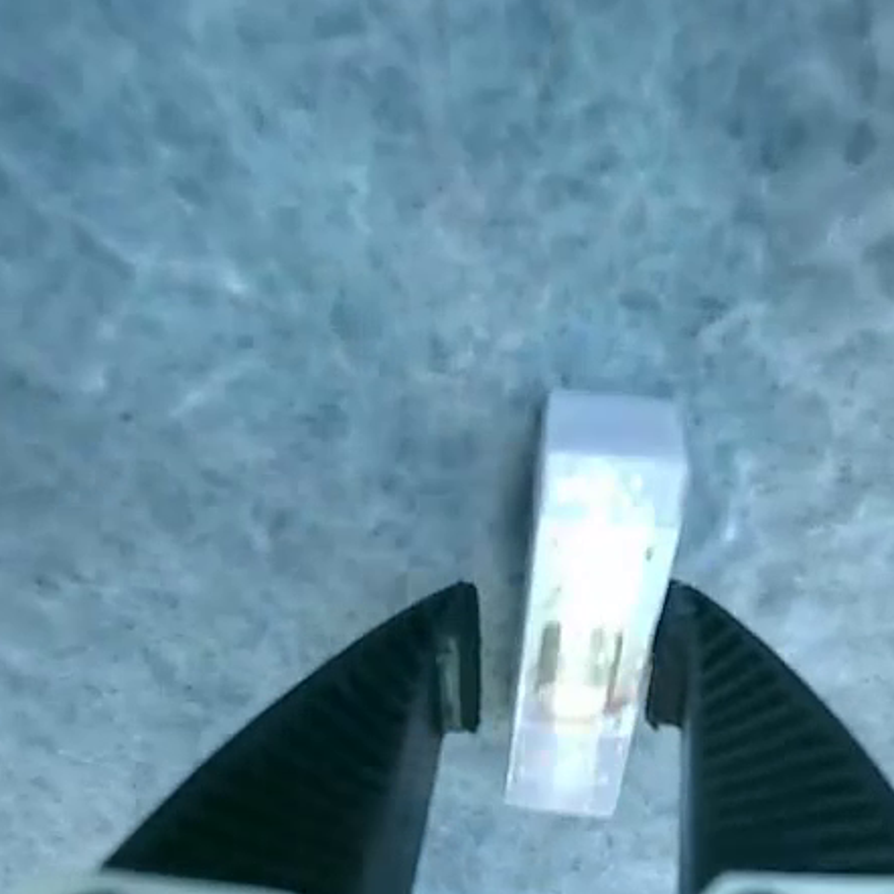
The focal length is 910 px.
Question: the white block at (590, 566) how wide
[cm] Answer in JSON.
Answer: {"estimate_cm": 1.6}

